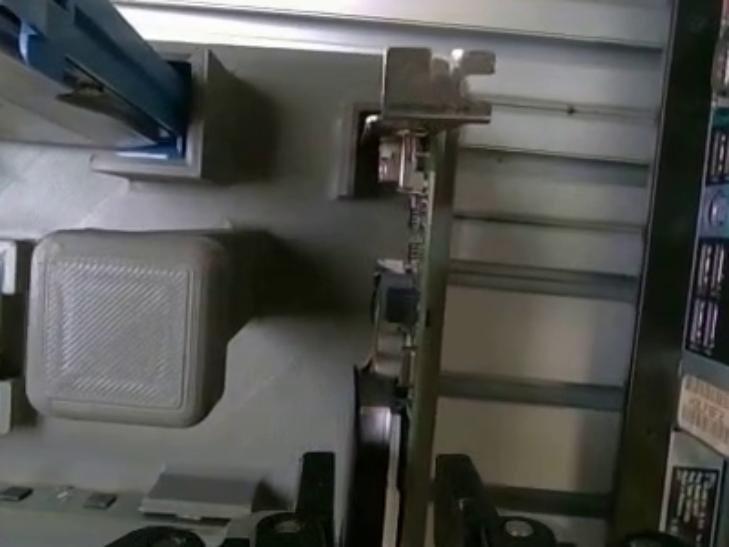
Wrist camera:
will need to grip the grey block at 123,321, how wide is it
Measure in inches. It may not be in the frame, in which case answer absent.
The width of the grey block at 123,321 is 1.2 inches.
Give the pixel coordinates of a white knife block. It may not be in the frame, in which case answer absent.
absent
